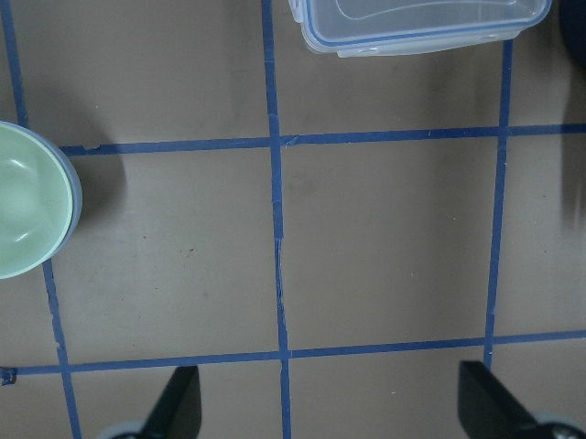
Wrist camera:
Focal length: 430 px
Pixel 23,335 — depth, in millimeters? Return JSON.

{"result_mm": 467}

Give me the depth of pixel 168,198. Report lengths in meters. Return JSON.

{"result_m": 0.443}

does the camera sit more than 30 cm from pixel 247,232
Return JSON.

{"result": true}

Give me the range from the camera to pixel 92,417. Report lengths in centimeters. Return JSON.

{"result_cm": 49.3}

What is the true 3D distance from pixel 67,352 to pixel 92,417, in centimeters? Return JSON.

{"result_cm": 8.6}

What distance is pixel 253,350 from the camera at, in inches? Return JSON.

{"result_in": 19.1}

